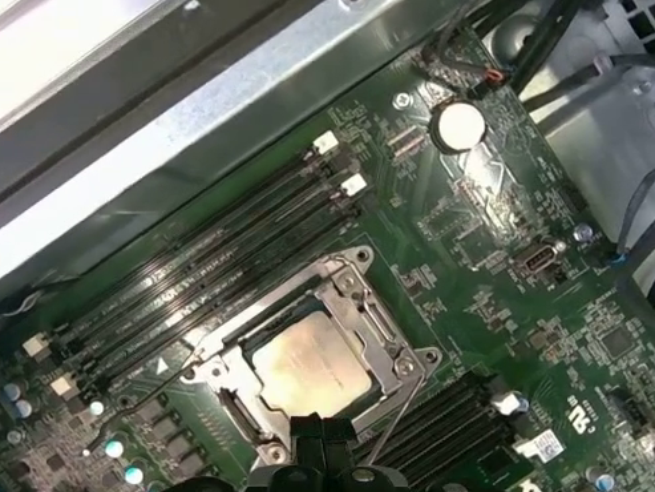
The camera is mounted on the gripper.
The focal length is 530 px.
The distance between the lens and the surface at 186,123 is 8 cm.
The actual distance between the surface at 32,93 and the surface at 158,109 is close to 21 cm.
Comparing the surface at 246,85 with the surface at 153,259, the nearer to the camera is the surface at 246,85.
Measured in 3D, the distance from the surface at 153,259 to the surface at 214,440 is 9 cm.
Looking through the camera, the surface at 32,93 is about 24 cm away.
